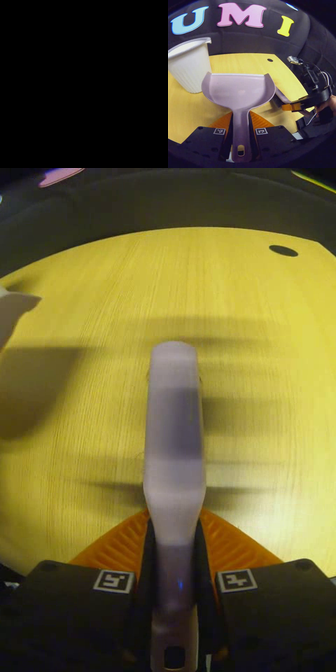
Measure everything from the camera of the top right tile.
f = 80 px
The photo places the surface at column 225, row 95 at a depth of 16.2 centimeters.
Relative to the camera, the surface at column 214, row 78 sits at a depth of 17.4 centimeters.
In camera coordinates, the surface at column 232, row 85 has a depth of 17.8 centimeters.
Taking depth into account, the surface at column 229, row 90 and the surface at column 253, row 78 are 7.2 centimeters apart.
